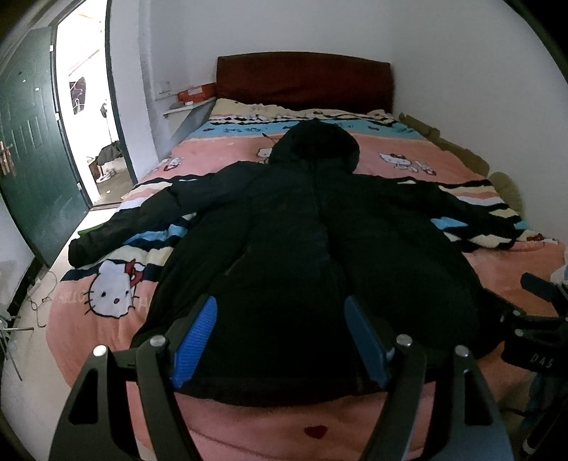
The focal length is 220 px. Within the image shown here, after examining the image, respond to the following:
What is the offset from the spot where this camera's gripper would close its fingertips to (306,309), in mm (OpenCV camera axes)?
(27, 42, 99)

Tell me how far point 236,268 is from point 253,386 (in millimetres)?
160

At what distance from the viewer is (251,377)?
179mm

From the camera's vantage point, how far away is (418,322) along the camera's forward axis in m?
0.20

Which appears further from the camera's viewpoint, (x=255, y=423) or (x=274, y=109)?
(x=274, y=109)

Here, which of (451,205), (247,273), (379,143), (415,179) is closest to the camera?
(247,273)

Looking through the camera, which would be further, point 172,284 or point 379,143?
point 379,143

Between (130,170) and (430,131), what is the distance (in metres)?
2.09

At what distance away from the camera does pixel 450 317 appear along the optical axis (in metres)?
0.19

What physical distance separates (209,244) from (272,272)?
0.425 ft

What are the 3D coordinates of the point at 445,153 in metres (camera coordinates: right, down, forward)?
(0.870, -0.457, 0.850)

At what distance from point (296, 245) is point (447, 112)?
130.4cm

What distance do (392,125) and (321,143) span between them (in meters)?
0.98

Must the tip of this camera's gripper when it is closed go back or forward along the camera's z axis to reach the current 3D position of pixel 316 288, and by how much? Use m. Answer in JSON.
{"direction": "forward", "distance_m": 0.126}

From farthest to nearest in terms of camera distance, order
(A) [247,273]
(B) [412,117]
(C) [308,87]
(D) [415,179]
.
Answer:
(C) [308,87] > (B) [412,117] > (D) [415,179] > (A) [247,273]

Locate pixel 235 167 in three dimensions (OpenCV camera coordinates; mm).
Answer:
(-123, -193, 553)

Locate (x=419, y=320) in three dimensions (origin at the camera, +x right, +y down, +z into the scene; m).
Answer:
(0.156, 0.092, 0.198)

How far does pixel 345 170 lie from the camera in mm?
603

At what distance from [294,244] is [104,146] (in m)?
2.71

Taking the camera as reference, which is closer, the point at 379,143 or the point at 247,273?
the point at 247,273

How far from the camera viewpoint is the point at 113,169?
2.07 metres

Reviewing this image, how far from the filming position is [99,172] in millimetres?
1969

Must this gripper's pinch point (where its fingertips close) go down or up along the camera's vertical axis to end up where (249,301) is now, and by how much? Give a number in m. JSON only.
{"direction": "down", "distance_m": 0.036}

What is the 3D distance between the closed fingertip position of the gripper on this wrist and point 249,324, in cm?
10.7

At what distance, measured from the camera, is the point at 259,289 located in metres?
0.26

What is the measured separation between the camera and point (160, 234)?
43.1 centimetres

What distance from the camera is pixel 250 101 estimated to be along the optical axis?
4.778 feet
